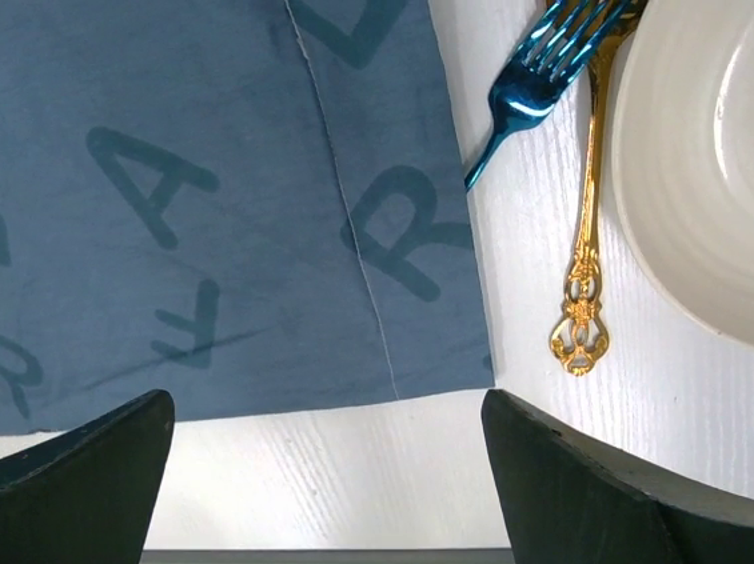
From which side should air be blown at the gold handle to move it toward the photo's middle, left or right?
right
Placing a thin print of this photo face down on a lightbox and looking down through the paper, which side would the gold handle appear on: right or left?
left
